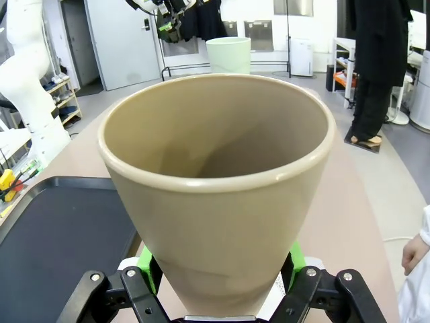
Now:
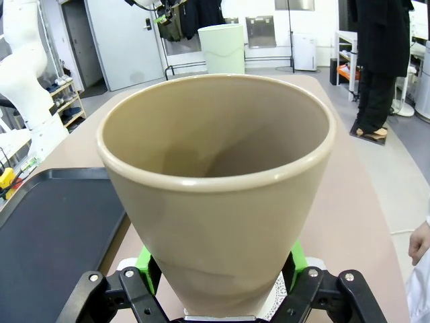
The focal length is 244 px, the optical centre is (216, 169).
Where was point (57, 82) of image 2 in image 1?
[54, 80]
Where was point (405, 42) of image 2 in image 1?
[402, 51]
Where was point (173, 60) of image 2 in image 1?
[170, 62]
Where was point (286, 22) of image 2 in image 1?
[284, 27]
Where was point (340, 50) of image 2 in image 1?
[338, 56]
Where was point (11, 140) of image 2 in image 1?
[9, 140]
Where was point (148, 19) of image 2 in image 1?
[146, 20]
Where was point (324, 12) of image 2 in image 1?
[323, 18]
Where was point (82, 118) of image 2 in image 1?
[78, 117]
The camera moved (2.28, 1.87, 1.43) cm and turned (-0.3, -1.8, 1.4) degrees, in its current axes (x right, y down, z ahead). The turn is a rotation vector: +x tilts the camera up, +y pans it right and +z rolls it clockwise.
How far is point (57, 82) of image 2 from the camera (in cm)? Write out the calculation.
In image 1: (54, 80)
Lens distortion: too large to triangulate
Estimated depth: about 264.1 cm
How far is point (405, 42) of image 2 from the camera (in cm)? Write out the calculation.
In image 1: (402, 51)
Lens distortion: too large to triangulate
Estimated depth: about 114.3 cm
